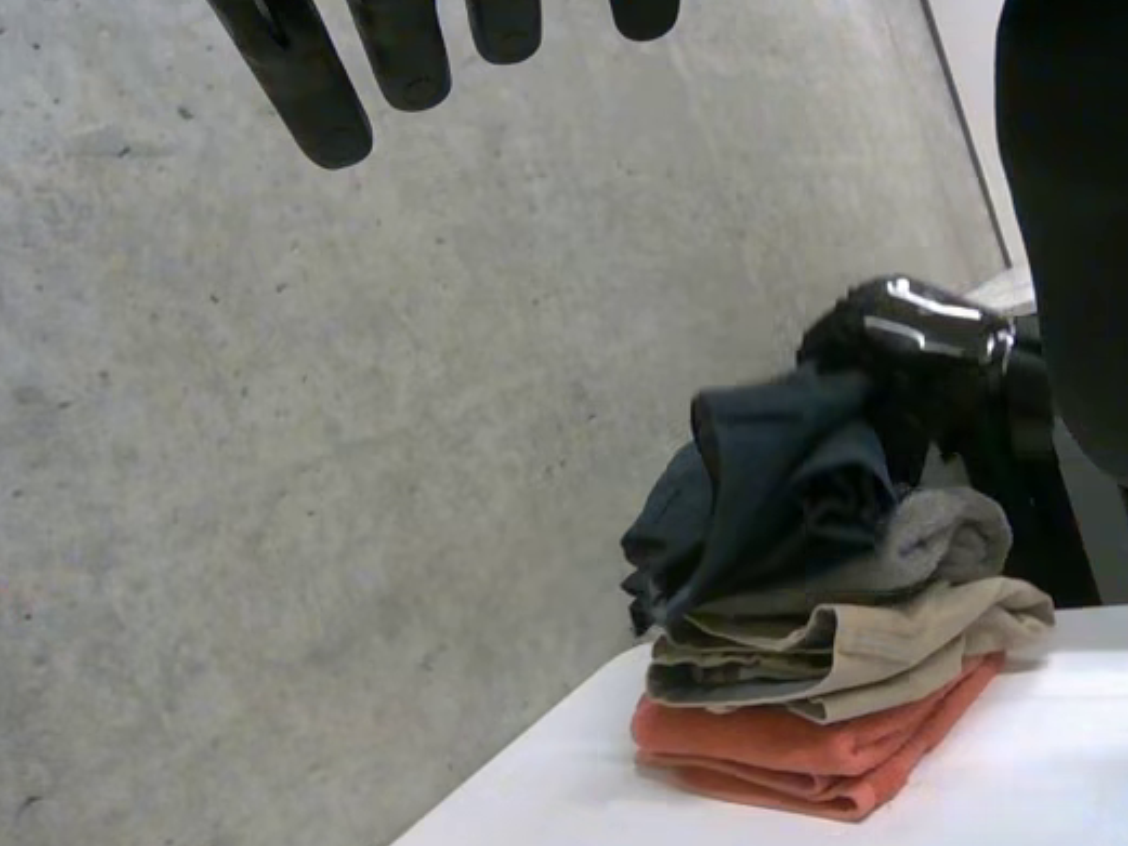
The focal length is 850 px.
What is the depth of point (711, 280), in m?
1.224
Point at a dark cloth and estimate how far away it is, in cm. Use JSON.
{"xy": [780, 485], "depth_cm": 48.4}
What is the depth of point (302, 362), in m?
0.696
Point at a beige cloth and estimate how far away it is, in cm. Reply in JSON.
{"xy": [880, 658], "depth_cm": 47.4}
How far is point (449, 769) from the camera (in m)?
0.712
